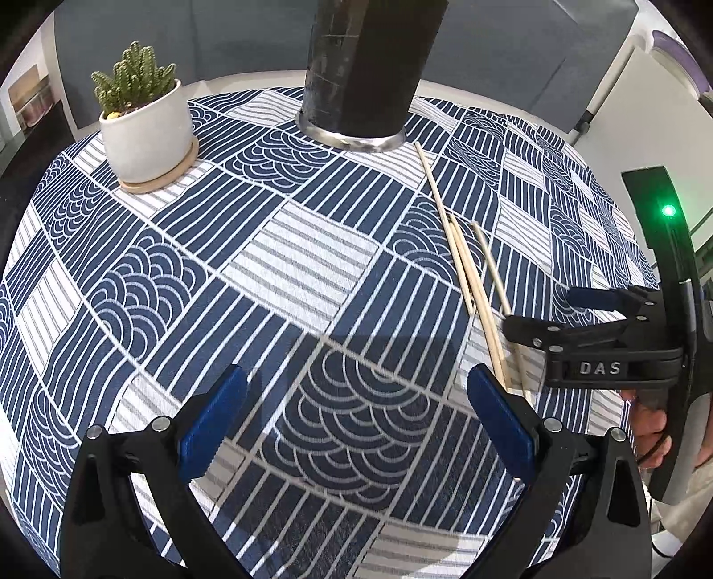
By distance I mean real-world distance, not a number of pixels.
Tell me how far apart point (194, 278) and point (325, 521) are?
151 millimetres

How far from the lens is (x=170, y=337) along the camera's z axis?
123mm

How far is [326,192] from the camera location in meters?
0.194

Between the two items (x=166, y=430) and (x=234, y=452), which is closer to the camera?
(x=166, y=430)

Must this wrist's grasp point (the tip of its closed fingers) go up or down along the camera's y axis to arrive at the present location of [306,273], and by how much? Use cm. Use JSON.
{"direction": "up", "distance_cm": 4.5}

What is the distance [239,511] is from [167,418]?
0.071m

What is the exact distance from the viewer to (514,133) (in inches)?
13.59

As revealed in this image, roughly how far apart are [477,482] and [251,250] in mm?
195

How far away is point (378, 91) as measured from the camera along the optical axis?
0.180 metres

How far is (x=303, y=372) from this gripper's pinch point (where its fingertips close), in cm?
2.7

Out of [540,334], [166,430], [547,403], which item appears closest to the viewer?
[166,430]

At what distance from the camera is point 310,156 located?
210mm

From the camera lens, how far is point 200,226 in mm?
158

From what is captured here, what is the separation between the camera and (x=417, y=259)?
0.180m

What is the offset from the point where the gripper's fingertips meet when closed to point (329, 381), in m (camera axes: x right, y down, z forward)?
(-0.013, 0.011, 0.002)

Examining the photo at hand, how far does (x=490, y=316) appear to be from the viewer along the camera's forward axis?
0.169m

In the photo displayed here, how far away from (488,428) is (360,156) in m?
0.226

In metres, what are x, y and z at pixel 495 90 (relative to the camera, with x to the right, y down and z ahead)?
(0.293, -0.417, 0.399)

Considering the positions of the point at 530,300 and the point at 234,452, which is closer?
the point at 234,452

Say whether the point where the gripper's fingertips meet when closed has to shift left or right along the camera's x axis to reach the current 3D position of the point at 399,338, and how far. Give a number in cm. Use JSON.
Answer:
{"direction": "right", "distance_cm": 2.5}

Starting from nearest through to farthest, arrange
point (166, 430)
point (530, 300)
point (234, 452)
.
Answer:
point (166, 430), point (234, 452), point (530, 300)

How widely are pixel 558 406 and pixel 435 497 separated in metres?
0.117

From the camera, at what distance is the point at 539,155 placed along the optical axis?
341mm

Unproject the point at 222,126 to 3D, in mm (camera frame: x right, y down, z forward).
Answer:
(-135, -166, 217)

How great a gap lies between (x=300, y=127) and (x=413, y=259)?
0.569ft

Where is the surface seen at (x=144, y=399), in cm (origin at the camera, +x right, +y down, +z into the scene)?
(-11.1, 5.8, 10.4)

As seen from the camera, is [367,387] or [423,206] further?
[423,206]
